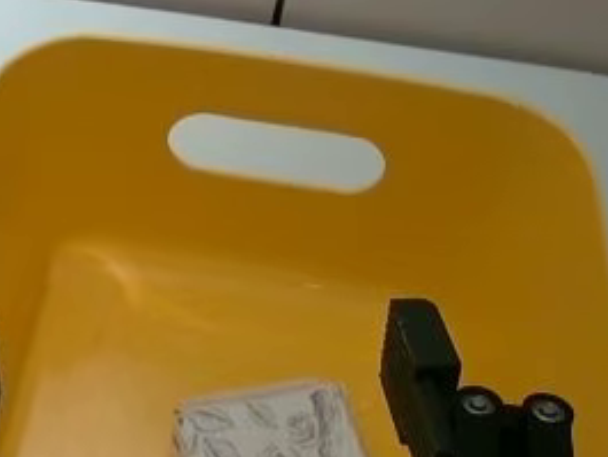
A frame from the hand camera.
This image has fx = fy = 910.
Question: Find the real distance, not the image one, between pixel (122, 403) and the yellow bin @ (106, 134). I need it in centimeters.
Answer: Roughly 10.6 cm.

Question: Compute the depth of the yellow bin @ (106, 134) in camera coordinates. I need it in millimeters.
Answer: Approximately 331 mm.

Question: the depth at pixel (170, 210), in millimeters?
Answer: That's 366 mm.

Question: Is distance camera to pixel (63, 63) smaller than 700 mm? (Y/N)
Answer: Y

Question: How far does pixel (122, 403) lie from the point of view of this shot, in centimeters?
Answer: Its depth is about 35.0 cm.

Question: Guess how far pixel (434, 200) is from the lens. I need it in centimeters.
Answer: Depth: 35.5 cm.

